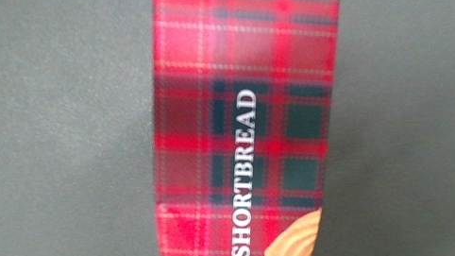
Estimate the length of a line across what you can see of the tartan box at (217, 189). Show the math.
Actual size: about 3.8 cm
Opposite edges: (155, 189), (322, 189)
Size in pixels = 322 - 155 = 167 px
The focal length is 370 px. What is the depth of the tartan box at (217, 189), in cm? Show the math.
Distance = focal length * actual size / size in pixels = 370 * 3.8 / 167 = 8.4 cm
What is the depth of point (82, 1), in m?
0.169
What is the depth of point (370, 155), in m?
0.199
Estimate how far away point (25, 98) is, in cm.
17.4
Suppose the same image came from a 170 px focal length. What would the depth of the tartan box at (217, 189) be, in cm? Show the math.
Distance = focal length * actual size / size in pixels = 170 * 3.8 / 167 = 3.9 cm
